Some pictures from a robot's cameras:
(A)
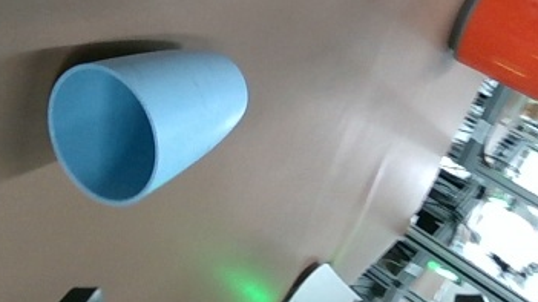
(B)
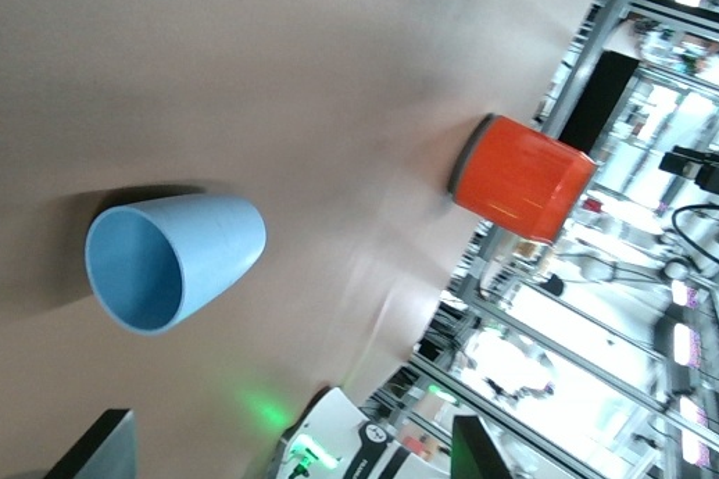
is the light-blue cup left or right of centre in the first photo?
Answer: left
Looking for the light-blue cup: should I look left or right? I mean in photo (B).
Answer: left
